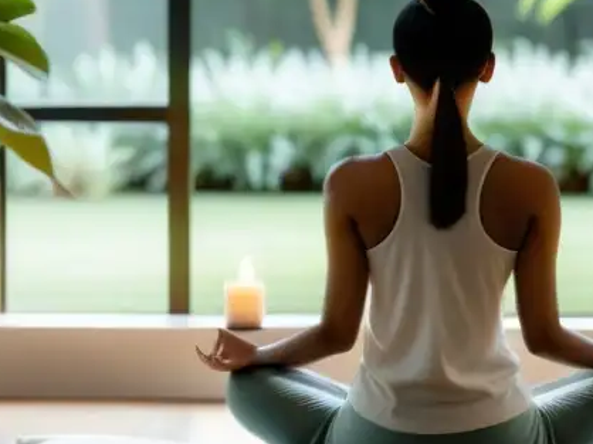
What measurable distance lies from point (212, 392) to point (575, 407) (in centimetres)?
142

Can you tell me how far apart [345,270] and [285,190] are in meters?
5.14

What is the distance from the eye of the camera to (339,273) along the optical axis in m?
2.60

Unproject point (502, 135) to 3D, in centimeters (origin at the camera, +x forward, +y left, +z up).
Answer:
(755, -100, 42)

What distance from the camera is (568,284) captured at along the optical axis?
20.6 feet

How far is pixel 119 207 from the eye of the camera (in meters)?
4.40

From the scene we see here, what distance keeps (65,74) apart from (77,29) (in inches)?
4.8

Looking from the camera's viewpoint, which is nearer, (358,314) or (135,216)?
(358,314)

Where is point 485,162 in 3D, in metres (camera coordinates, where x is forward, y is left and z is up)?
(2.50, -0.30, 0.10)

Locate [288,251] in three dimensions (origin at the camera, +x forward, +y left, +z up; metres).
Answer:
(6.76, 0.03, -0.13)

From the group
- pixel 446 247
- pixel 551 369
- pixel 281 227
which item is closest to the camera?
pixel 446 247

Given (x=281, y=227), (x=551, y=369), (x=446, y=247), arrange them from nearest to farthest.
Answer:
(x=446, y=247) → (x=551, y=369) → (x=281, y=227)

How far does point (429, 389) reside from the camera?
2.51 meters

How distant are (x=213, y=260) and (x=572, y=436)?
4.40 metres

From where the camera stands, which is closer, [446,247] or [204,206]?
[446,247]

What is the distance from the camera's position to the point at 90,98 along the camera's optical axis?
4.04m

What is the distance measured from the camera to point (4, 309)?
13.7ft

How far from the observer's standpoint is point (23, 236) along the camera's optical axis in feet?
13.6

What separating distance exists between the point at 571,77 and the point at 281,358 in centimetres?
518

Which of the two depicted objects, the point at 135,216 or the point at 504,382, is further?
the point at 135,216

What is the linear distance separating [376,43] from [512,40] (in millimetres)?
720

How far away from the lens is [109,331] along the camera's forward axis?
12.7ft

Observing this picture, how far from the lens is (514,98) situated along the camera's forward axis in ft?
24.9
